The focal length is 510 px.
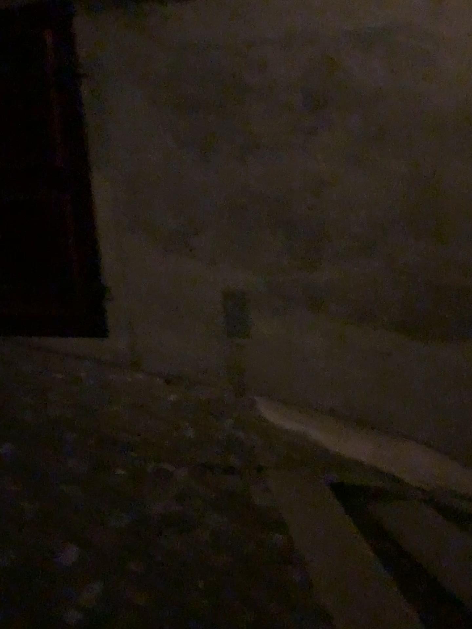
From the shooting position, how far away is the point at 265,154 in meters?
2.84

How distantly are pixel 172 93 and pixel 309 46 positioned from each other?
78cm

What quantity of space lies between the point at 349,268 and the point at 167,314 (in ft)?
3.73

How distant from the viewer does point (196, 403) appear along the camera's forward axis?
306cm

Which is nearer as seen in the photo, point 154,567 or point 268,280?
point 154,567

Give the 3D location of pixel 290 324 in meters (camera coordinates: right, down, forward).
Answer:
(0.33, 0.10, 3.06)

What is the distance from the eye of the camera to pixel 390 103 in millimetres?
2635

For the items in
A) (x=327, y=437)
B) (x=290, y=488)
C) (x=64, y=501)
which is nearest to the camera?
(x=64, y=501)

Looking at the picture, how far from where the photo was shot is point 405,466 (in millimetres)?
2816

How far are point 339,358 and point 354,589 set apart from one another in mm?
1496

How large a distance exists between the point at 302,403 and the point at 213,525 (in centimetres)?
129

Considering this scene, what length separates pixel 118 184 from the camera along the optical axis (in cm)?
306

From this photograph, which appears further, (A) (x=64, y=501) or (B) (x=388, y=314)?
(B) (x=388, y=314)

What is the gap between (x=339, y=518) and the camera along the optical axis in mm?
2145

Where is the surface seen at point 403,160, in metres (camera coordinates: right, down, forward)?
(0.88, -0.78, 2.69)

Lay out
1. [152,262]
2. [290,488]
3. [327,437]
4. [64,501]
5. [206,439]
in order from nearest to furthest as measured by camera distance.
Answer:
1. [64,501]
2. [290,488]
3. [206,439]
4. [327,437]
5. [152,262]

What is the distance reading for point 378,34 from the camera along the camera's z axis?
2566 millimetres

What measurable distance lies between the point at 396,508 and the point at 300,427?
71cm

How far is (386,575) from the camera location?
6.12ft

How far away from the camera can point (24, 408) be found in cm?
264

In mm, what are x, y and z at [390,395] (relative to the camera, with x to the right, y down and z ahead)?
(920, 520, 3025)

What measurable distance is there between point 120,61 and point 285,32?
933mm

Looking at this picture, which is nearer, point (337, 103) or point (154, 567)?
point (154, 567)
